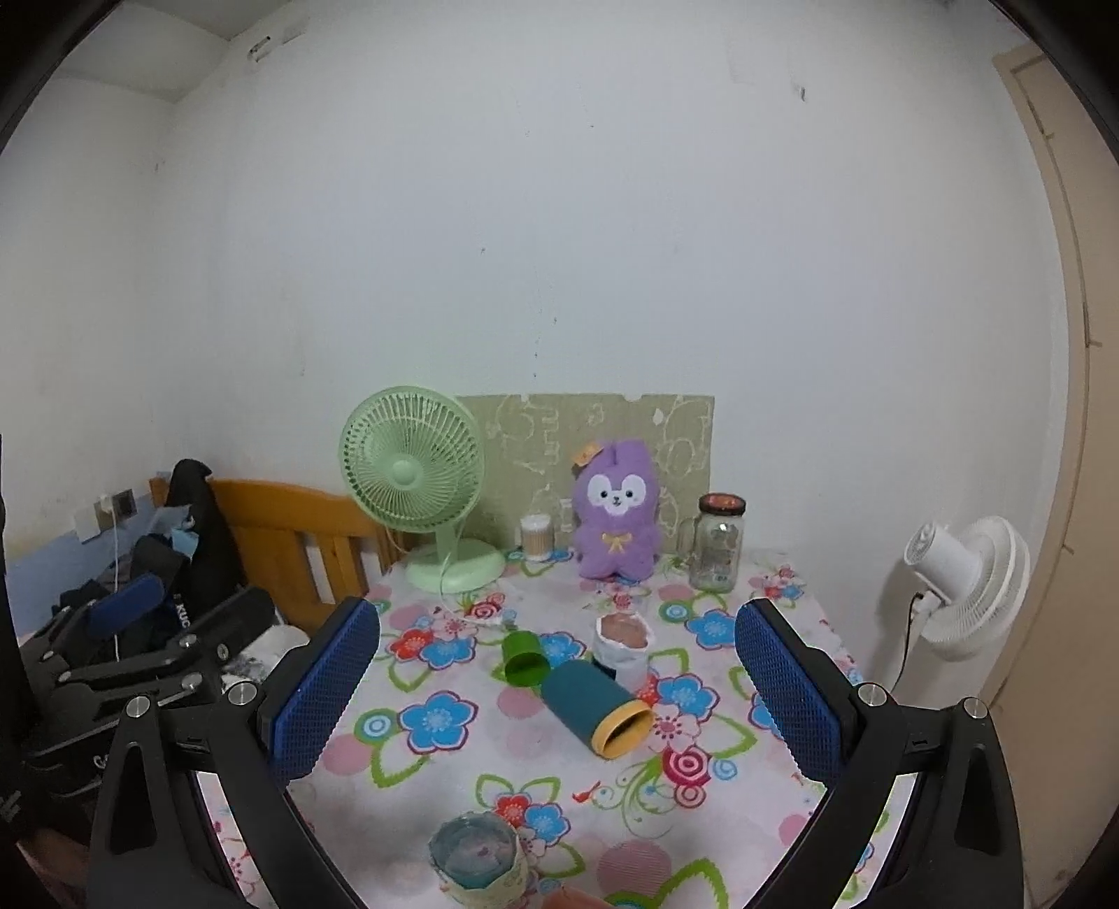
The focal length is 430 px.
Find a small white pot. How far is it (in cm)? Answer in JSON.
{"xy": [620, 652], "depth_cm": 40.7}
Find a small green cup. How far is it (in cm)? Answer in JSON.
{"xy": [525, 659], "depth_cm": 46.9}
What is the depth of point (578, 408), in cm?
71.8
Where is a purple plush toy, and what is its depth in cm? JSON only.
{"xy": [616, 518], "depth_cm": 65.4}
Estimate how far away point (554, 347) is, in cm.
69.3
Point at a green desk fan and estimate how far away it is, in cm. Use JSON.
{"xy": [420, 490], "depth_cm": 56.3}
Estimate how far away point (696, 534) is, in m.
0.614
